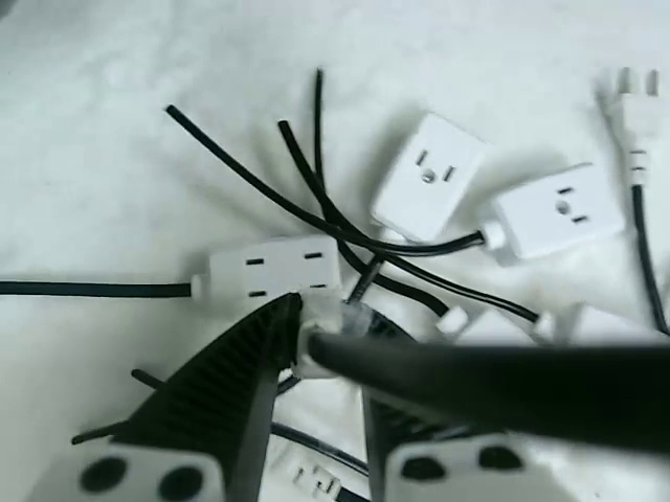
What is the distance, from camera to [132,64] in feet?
0.684

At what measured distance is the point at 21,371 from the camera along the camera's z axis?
17.8cm

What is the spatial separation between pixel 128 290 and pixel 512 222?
0.146 metres

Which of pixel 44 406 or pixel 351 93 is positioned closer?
pixel 44 406

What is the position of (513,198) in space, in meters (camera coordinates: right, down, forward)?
(0.063, -0.020, 0.177)

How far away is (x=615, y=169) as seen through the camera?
0.205 metres

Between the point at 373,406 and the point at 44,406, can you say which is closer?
the point at 373,406

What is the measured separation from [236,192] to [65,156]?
73mm

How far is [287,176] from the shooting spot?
200 millimetres

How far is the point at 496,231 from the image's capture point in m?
0.176

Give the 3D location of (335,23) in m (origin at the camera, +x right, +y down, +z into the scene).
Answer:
(-0.004, -0.104, 0.217)

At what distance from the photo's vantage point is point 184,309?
18.6 centimetres

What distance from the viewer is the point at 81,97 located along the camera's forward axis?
0.670 ft

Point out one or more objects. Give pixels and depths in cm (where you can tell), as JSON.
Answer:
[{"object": "double-slot socket", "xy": [274, 269], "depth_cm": 17.2}, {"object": "small white plug", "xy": [327, 327]}, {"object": "loose two-prong plug", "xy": [627, 84], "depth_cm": 20.5}, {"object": "square socket", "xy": [428, 176], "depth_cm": 18.5}]

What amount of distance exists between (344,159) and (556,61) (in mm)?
108

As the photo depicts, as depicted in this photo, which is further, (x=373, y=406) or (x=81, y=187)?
(x=81, y=187)

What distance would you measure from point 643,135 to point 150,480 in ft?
0.711

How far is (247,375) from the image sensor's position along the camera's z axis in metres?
0.102
